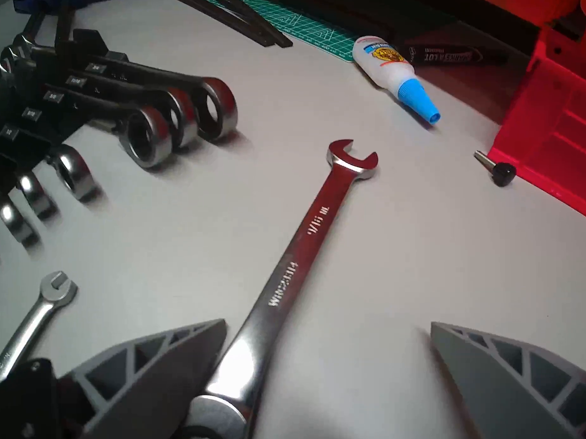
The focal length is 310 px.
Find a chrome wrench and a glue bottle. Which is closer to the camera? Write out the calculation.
Chrome wrench: pixel (222, 413), depth: about 9.1 cm
Glue bottle: pixel (382, 63), depth: about 22.6 cm
Comparison: 9.1 < 22.6
Closer to the camera: chrome wrench
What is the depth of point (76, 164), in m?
0.129
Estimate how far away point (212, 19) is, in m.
0.288
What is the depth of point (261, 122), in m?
0.195
